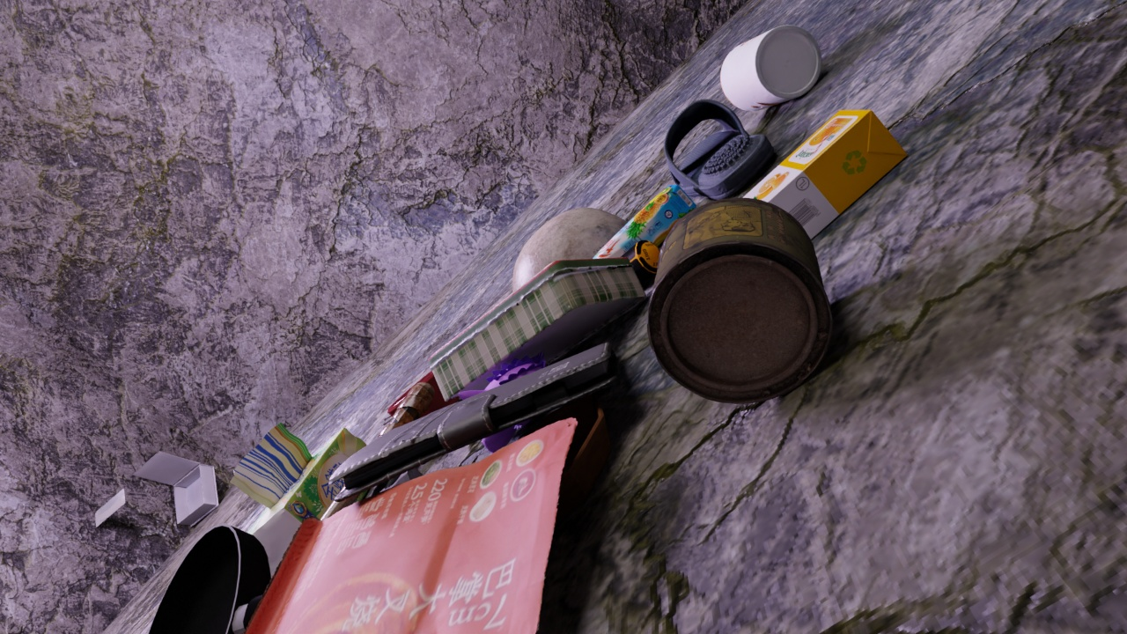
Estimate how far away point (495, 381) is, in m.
0.691
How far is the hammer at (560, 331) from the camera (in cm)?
87.5
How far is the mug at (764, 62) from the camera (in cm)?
94.1
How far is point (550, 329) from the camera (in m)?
0.742
